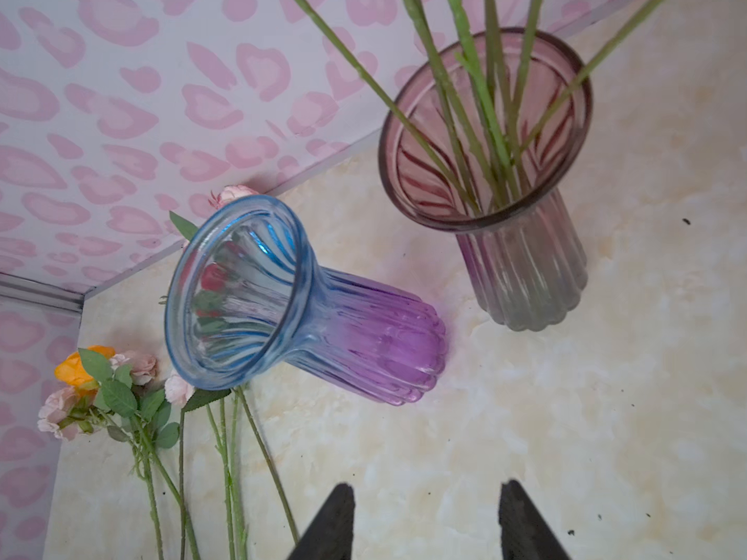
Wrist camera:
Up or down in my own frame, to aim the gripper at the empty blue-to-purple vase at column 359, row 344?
Down
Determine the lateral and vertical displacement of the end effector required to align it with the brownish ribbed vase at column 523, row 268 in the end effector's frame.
Right: 6.8 cm, up: 0.1 cm
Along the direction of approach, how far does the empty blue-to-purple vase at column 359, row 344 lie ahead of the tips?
14.1 cm
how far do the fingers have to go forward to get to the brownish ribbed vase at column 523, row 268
15.4 cm
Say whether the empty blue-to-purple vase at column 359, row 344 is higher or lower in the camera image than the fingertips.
Higher
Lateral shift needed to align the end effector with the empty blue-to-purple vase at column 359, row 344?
Left: 4.1 cm
